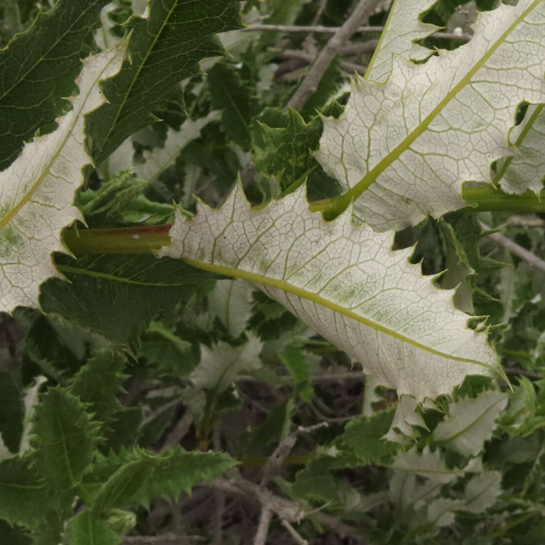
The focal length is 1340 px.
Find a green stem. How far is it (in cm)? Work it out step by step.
Pixel: (117, 240)
Opposite edges: (64, 242), (168, 238)
Apparent size = √((168 - 64)² + (242 - 238)²) = 104 px
Physical size ≈ 2.5 cm
Depth = focal length · physical size / apparent size = 1340 · 2.5 / 104 = 32.2 cm
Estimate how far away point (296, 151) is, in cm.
33.8
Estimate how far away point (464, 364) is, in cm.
28.6
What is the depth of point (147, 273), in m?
0.337
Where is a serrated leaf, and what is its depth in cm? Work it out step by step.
Pixel: (341, 287)
Opposite edges: (198, 212), (490, 372)
Apparent size = √((490 - 198)² + (372 - 212)²) = 333 px
Physical size ≈ 7.5 cm
Depth = focal length · physical size / apparent size = 1340 · 7.5 / 333 = 30.2 cm
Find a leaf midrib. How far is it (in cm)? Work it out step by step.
Pixel: (324, 303)
Opposite edges: (181, 257), (491, 367)
Apparent size = √((491 - 181)² + (367 - 257)²) = 329 px
Physical size ≈ 7.5 cm
Depth = focal length · physical size / apparent size = 1340 · 7.5 / 329 = 30.5 cm
